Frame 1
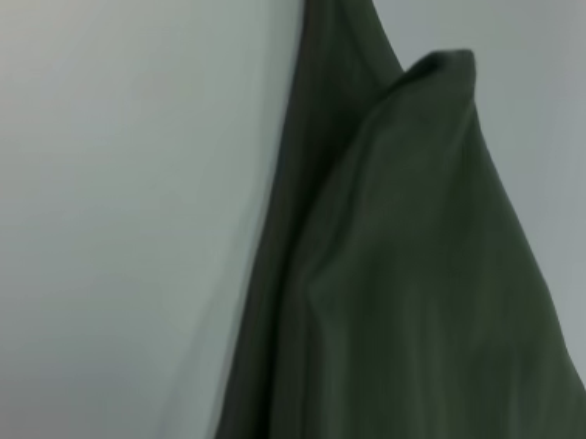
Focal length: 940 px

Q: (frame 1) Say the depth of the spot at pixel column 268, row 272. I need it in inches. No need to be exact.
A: about 9 in
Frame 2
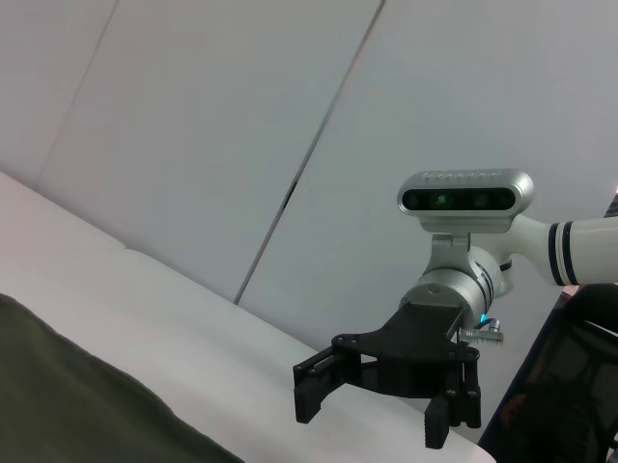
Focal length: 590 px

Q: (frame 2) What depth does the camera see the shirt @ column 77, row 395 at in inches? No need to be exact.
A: about 17 in
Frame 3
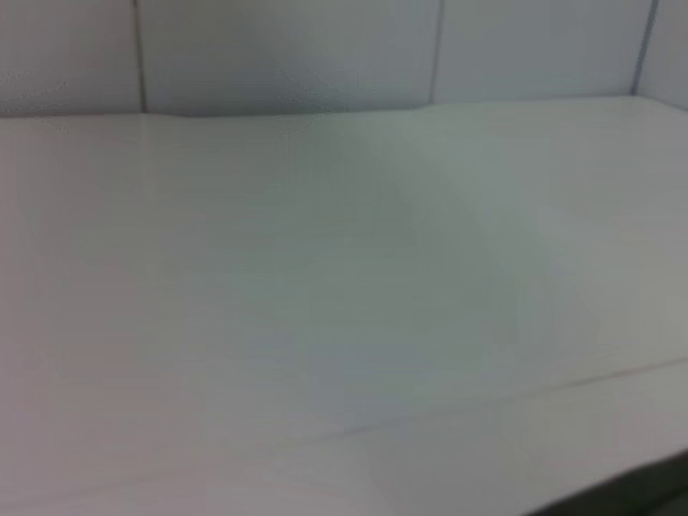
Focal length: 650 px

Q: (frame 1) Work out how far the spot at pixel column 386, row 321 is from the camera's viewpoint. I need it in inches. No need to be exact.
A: about 10 in
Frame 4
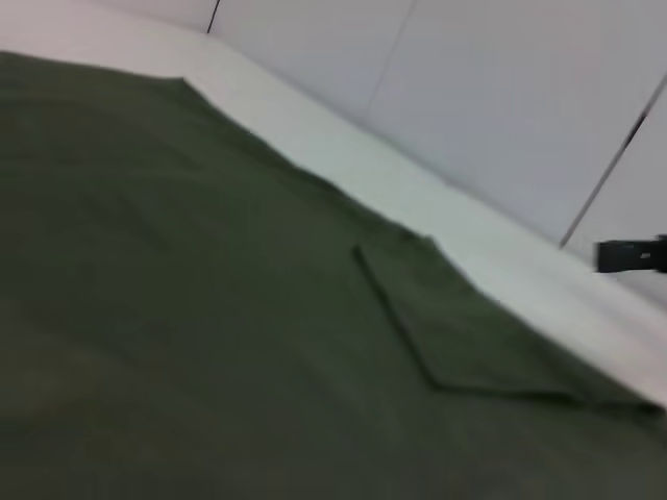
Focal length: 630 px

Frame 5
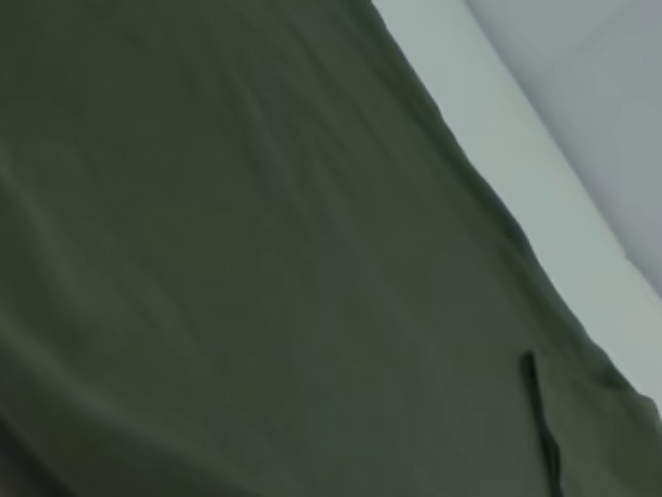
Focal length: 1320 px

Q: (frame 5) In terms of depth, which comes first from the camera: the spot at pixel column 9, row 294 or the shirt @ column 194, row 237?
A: the spot at pixel column 9, row 294
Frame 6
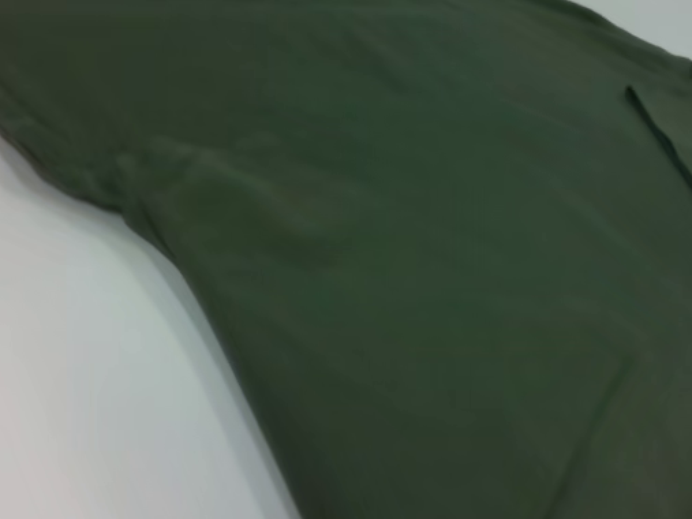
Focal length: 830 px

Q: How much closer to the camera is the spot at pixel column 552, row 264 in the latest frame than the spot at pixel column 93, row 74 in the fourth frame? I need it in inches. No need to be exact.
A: 12 in
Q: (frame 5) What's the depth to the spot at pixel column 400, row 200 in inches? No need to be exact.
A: about 24 in
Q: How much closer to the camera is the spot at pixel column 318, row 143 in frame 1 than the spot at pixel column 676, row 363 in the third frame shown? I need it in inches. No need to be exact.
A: 6 in
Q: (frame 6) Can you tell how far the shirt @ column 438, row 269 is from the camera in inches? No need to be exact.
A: about 13 in
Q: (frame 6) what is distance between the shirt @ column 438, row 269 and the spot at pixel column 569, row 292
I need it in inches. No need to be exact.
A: about 2 in
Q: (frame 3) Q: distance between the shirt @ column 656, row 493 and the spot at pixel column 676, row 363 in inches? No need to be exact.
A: about 5 in
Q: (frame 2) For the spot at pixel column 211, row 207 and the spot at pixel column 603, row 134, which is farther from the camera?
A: the spot at pixel column 211, row 207
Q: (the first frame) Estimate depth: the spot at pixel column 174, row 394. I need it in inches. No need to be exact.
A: about 7 in
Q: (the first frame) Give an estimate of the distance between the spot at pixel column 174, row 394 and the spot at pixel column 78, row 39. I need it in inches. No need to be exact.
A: about 3 in
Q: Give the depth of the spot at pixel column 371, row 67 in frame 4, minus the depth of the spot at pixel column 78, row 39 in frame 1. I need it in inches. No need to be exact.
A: 34 in
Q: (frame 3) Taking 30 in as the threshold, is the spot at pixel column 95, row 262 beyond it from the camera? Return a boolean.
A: false
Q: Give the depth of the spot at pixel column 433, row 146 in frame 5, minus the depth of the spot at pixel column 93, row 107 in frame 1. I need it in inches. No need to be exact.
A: 22 in
